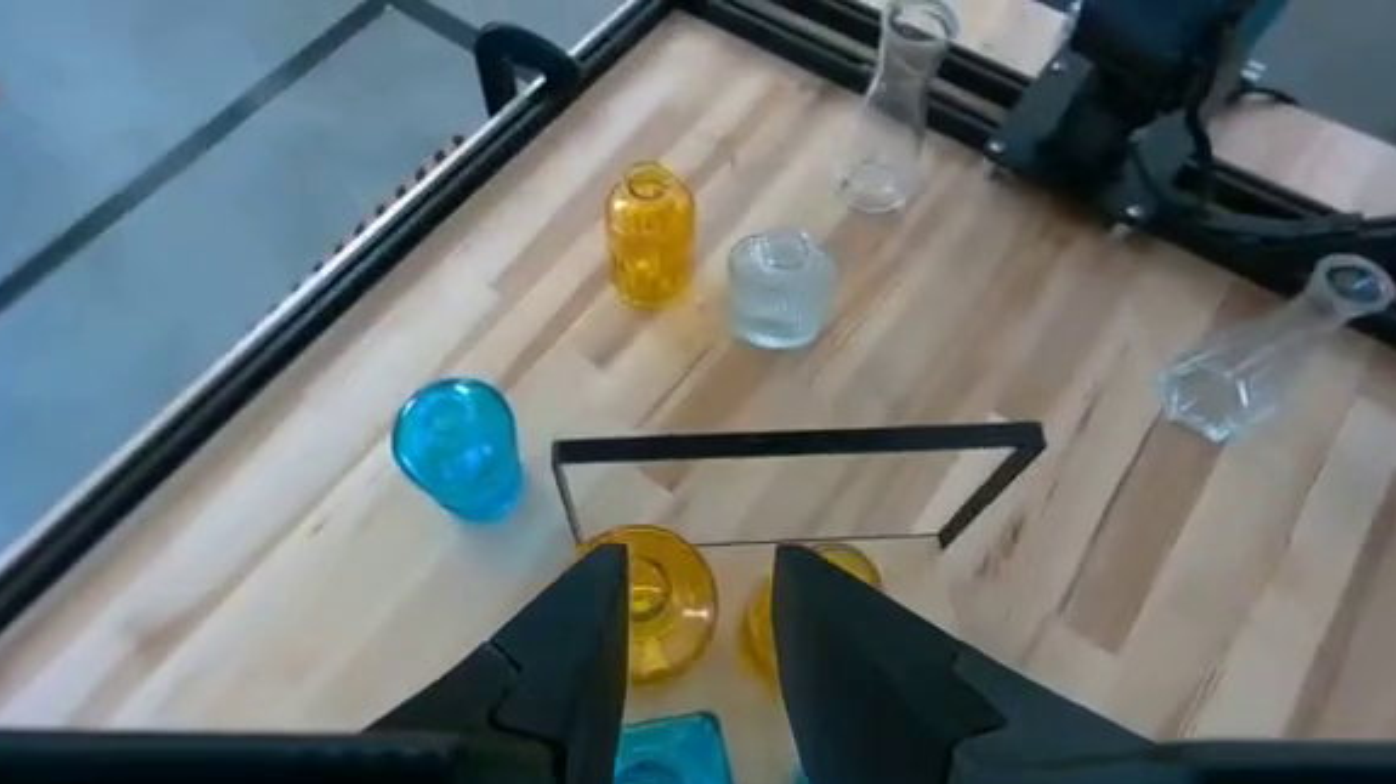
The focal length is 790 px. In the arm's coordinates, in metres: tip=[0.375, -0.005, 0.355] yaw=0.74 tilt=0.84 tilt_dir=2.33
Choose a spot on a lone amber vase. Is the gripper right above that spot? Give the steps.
Lone amber vase: at (647, 231)
Spot straight below the gripper: (684, 756)
Error right in the picture ≈ -0.012 m
Error up in the picture ≈ 0.322 m
Picture right, in the arm's axes = (cos(yaw), sin(yaw)) = (cos(0.74), sin(0.74)) = (0.738, 0.674)
Picture up, in the arm's axes = (-sin(yaw), cos(yaw)) = (-0.674, 0.738)
Move = error right * picture right + error up * picture up = -0.012 * (0.738, 0.674) + 0.322 * (-0.674, 0.738) = (-0.226, 0.230) m
New position = tip + move = (0.375, -0.005) + (-0.226, 0.230) = (0.149, 0.225) m
Length of the move = sqrt((-0.226)^2 + 0.230^2) = 0.322 m
Lined up (within 0.02 m)? 0.322 >= 0.02, so no
